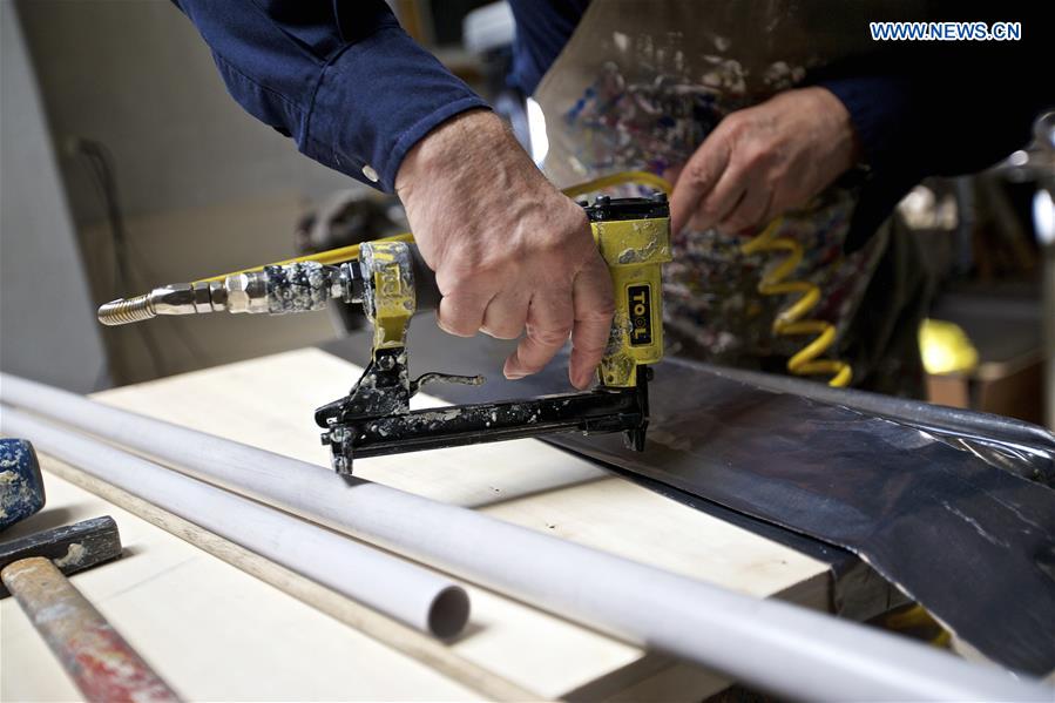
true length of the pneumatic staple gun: 350 mm
